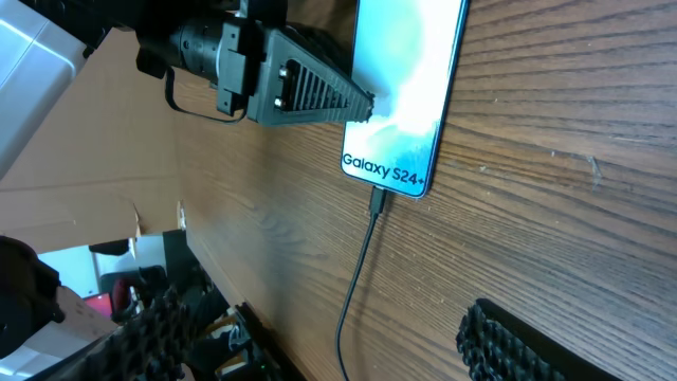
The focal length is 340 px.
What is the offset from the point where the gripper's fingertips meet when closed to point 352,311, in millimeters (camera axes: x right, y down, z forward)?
(18, 90, 255)

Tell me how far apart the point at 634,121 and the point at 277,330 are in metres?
0.49

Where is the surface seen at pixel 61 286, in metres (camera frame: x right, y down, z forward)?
(-0.253, 0.090, 0.314)

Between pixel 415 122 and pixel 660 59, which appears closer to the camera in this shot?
pixel 660 59

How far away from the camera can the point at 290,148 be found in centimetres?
40.3

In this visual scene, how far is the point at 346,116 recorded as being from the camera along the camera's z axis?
249mm

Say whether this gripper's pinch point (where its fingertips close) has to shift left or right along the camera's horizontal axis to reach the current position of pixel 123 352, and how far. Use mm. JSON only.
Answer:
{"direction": "left", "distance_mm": 40}

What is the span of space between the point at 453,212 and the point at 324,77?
5.06 inches

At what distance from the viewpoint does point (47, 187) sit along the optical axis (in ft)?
2.36

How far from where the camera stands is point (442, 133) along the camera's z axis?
235mm

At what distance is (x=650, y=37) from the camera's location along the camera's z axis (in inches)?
5.76

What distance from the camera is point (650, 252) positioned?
0.512 feet

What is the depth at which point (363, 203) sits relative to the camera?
1.027ft

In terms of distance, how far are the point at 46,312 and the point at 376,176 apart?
0.28 meters

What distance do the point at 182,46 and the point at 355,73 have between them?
5.19 inches

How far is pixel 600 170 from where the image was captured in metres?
0.17

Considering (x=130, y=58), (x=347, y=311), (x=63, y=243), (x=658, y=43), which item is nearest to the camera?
(x=658, y=43)

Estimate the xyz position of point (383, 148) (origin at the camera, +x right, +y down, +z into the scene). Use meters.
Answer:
(0.037, -0.031, 0.266)

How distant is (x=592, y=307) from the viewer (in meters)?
0.18

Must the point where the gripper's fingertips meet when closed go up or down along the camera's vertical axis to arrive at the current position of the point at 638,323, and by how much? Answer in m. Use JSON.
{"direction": "down", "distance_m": 0.030}

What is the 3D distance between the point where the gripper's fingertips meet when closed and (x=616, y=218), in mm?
154

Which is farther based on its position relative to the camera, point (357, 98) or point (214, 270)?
point (214, 270)

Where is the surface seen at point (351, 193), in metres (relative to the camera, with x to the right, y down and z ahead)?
(0.015, 0.004, 0.324)

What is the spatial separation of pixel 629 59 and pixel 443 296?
17.9 cm

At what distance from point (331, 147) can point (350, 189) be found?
1.88 inches

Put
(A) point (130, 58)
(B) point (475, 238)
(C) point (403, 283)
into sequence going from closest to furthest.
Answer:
1. (B) point (475, 238)
2. (C) point (403, 283)
3. (A) point (130, 58)

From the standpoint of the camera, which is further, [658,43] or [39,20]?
[39,20]
